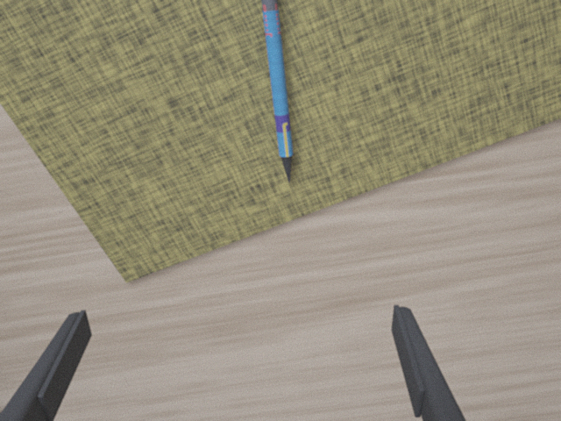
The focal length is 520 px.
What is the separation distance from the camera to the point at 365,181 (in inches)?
12.28

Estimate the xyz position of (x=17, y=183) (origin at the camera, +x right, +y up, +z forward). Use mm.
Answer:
(-155, 16, 308)

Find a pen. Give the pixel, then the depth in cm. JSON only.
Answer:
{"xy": [278, 82], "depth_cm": 27.4}

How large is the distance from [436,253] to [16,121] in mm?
265

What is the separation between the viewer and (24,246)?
1.079 feet

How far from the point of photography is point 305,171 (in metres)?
0.31

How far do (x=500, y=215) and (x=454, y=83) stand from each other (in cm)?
9.5

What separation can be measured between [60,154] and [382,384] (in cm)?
28.0

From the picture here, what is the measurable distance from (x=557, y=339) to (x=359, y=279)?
6.29 inches

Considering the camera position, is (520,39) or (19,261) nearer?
(520,39)

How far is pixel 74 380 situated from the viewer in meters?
0.39

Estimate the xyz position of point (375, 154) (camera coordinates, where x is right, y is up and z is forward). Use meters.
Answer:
(0.056, 0.032, 0.304)

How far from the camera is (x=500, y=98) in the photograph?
11.41 inches

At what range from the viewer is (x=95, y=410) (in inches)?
15.79

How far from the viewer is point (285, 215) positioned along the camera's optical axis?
1.055 ft

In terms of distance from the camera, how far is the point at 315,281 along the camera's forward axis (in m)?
0.35

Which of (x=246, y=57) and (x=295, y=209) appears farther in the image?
(x=295, y=209)
